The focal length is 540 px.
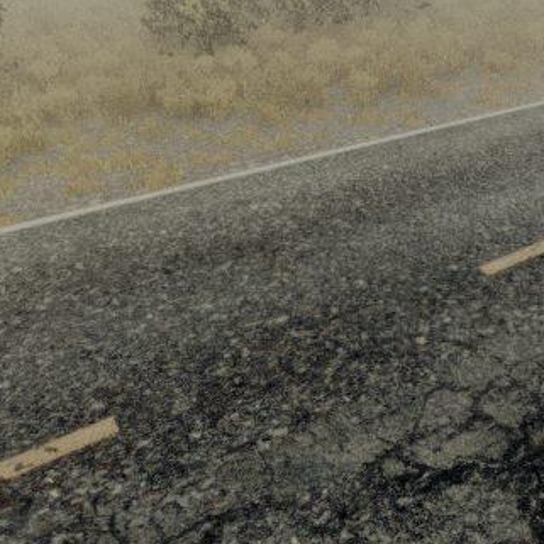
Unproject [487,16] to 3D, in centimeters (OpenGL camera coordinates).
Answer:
(652, 756, -1668)

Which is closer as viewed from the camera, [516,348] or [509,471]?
[509,471]

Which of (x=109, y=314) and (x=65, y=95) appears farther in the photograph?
(x=65, y=95)

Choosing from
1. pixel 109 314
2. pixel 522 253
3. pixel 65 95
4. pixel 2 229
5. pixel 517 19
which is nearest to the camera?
pixel 109 314

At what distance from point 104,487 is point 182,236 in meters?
3.38

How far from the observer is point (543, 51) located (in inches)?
522

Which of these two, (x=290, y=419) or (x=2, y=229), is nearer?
(x=290, y=419)

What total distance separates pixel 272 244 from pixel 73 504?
3548 mm

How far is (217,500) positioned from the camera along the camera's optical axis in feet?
12.2

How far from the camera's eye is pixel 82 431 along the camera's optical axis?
4.25m

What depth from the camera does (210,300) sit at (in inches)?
219

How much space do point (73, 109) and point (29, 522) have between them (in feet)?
27.5

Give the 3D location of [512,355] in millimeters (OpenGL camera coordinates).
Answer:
(2260, -785, -4817)

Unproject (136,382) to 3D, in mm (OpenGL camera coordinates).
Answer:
(-1130, -958, -4656)

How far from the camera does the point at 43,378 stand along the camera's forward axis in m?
4.73

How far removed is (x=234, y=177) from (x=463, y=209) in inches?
126

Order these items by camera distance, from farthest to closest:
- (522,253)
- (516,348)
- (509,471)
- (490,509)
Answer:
(522,253), (516,348), (509,471), (490,509)

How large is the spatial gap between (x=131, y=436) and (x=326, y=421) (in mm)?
1519

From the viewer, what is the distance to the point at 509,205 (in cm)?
708

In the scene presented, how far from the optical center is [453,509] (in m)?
3.61

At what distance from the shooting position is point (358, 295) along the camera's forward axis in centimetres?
556

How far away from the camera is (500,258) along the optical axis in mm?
6076

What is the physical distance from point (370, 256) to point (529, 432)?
2690mm
